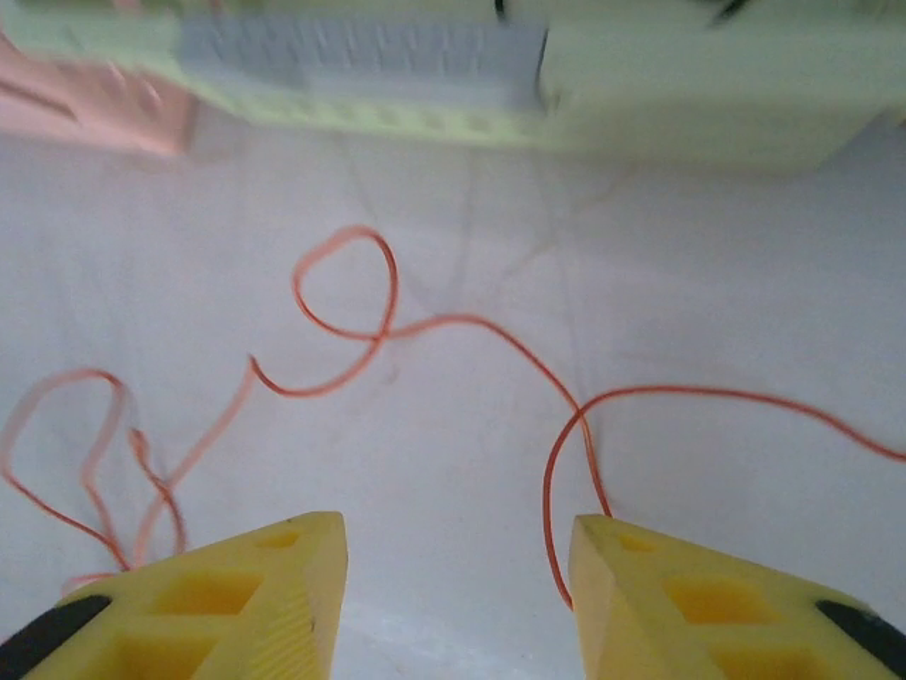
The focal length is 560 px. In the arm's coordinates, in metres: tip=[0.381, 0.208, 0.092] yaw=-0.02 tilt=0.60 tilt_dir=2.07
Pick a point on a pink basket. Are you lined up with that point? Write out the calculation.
Pink basket: at (74, 102)
Spot straight below the gripper: (540, 461)
Error right in the picture ≈ -0.138 m
Error up in the picture ≈ 0.110 m
Picture right, in the arm's axes = (cos(yaw), sin(yaw)) = (cos(-0.02), sin(-0.02)) = (1.000, -0.020)
Picture up, in the arm's axes = (-sin(yaw), cos(yaw)) = (0.020, 1.000)
Move = error right × picture right + error up × picture up = -0.138 × (1.000, -0.020) + 0.110 × (0.020, 1.000) = (-0.136, 0.113) m
Goal = tip + move = (0.381, 0.208) + (-0.136, 0.113) = (0.245, 0.321) m
Length of the move = √((-0.136)² + 0.113²) = 0.177 m
Lined up (within 0.02 m)? 0.177 ≥ 0.02, so no
